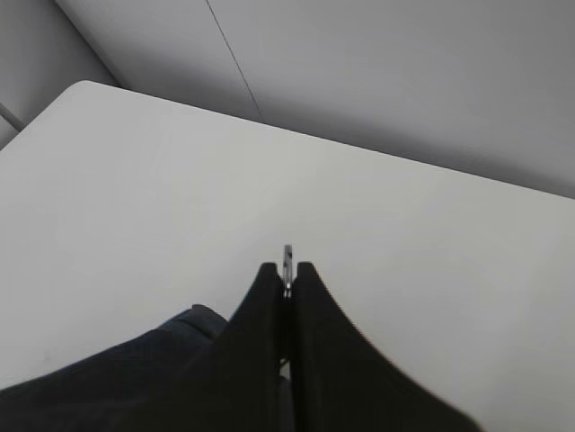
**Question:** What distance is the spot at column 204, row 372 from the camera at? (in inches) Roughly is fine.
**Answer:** 3 inches

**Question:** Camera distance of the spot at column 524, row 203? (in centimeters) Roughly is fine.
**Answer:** 36 centimeters

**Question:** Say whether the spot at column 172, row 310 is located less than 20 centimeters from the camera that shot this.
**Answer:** no

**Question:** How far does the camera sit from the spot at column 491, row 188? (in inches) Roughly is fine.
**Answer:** 15 inches

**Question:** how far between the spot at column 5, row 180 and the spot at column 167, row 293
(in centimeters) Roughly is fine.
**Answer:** 36 centimeters

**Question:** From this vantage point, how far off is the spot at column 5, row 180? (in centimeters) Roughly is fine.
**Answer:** 62 centimeters

